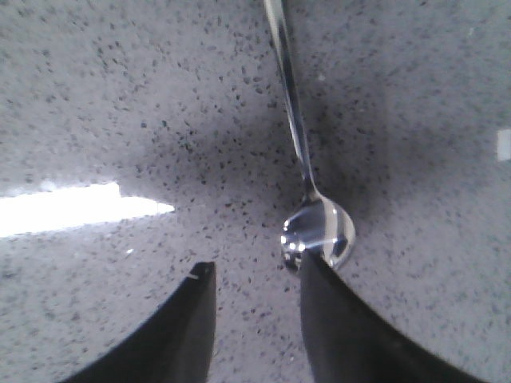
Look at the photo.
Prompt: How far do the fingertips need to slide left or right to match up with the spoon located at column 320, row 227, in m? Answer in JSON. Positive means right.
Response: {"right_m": 0.029}

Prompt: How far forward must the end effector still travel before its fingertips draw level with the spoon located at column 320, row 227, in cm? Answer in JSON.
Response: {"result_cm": 7.1}

